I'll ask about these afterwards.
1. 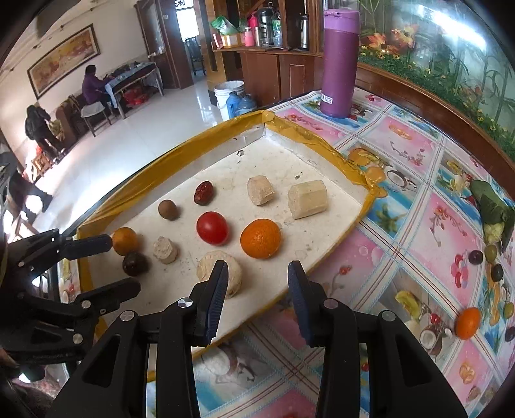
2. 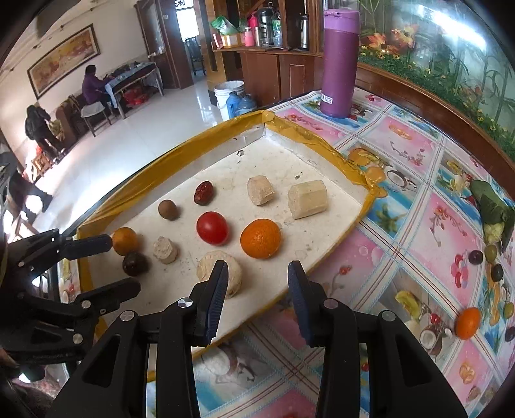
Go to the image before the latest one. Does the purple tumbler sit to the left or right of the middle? right
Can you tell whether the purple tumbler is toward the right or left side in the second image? right
